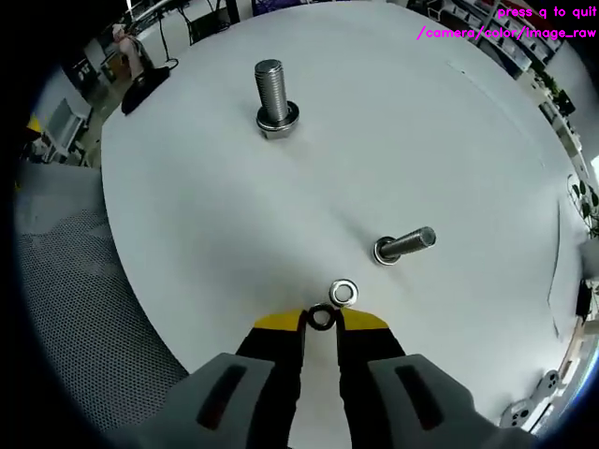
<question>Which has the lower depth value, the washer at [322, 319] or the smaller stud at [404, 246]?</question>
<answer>the smaller stud</answer>
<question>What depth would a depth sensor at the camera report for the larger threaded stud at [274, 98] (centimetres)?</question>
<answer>around 11.8 centimeters</answer>
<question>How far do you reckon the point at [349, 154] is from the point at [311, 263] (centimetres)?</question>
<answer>around 9.0 centimeters</answer>
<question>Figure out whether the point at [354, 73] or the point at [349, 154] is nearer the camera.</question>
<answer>the point at [349, 154]</answer>
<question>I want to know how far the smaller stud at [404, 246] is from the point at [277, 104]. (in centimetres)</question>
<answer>around 12.6 centimeters</answer>
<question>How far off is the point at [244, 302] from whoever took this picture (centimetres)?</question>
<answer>around 12.3 centimeters</answer>
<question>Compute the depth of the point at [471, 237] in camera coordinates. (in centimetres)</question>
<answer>around 13.4 centimeters</answer>
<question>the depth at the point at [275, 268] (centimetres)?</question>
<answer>around 12.9 centimeters</answer>
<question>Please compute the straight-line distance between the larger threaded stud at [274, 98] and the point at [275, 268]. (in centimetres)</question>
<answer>around 11.9 centimeters</answer>
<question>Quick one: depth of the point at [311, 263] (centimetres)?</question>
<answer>around 13.0 centimeters</answer>
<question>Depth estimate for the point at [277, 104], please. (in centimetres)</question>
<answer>around 12.4 centimeters</answer>
